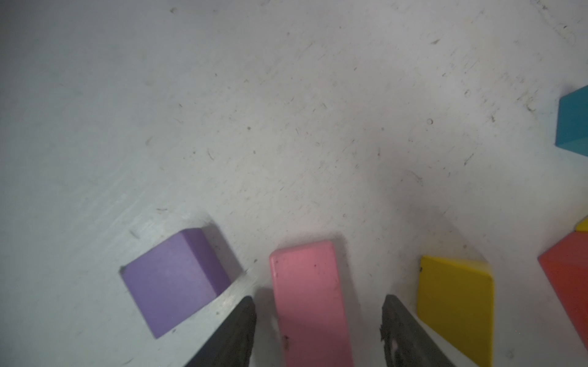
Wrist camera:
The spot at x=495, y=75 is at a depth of 12 cm.
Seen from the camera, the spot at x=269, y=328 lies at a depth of 9 cm.
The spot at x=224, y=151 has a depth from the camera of 10 cm.
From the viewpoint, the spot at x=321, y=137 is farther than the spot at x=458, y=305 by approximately 3 cm.
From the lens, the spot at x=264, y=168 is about 10 cm away.
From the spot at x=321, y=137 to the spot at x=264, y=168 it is 3 cm.
